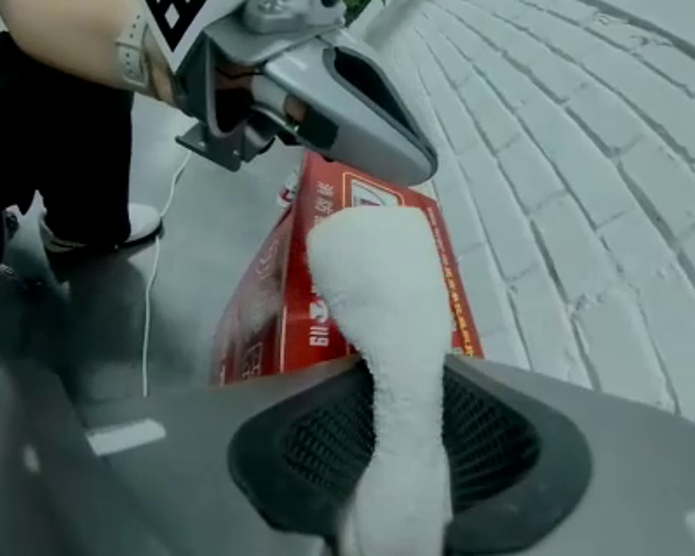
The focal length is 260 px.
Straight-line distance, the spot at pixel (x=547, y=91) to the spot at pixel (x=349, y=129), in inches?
14.7 inches
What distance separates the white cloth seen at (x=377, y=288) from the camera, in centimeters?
9.9 centimeters
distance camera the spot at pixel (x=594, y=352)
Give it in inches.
7.3 inches
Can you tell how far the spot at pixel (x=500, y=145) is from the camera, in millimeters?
318 millimeters
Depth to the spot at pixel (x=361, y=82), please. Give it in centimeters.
13.7 centimeters
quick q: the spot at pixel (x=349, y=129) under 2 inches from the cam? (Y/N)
N
